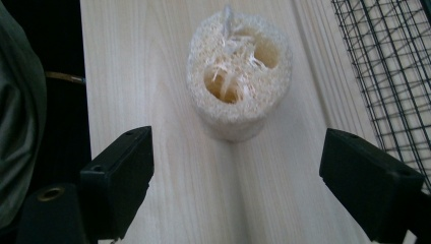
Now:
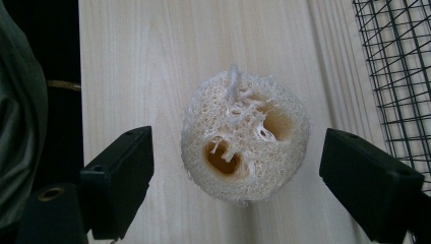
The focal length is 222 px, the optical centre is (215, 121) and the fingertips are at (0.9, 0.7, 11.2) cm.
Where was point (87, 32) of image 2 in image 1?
[89, 13]
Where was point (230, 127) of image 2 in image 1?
[226, 56]
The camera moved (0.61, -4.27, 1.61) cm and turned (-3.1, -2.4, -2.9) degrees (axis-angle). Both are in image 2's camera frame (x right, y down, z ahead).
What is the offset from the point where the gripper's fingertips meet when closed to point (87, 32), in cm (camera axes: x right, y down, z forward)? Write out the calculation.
Match in image 1: (89, 13)
Lens distortion: small
Without the rotation = (89, 13) rotated by (3.1, 2.4, 2.9) degrees = (104, -6)
Parallax in y = -6 - 32 = -38 px
Pixels from centre = -6 - 121 = -127 px
Depth = (focal length · move down - pixels from centre · move ahead) / parallax = (222 · (-4.27) - (-127) · 1.61) / (-38) = (-947.94 - (-204.47)) / (-38) = -743.47 / (-38) = 19.6 cm
Right of the camera ≈ -11.4 cm
Down from the camera ≈ -8.0 cm
Offset = (right, down, depth) - fingertips = (-11.4, -8.0, 19.6) - (0.9, 0.7, 11.2) = (-12.3, -8.7, 8.4) cm
Would the fingertips close on that exact spot? no
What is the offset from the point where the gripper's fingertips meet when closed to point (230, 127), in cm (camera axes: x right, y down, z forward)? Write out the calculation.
Match in image 1: (226, 56)
Lens distortion: small
Without the rotation = (226, 56) rotated by (3.1, 2.4, 2.9) degrees = (239, 43)
Parallax in y = 43 - 127 = -84 px
Pixels from centre = 43 - 121 = -78 px
Depth = (focal length · move down - pixels from centre · move ahead) / parallax = (222 · (-4.27) - (-78) · 1.61) / (-84) = (-947.94 - (-125.58)) / (-84) = -822.36 / (-84) = 9.8 cm
Right of the camera = (x - centre x) · depth / focal length = (230 - 215) · 9.8 / 222 = 0.7 cm
Down from the camera = (y - centre y) · depth / focal length = (127 - 121) · 9.8 / 222 = 0.3 cm
Offset = (right, down, depth) - fingertips = (0.7, 0.3, 9.8) - (0.9, 0.7, 11.2) = (-0.2, -0.4, -1.4) cm
Would the fingertips close on that exact spot? yes
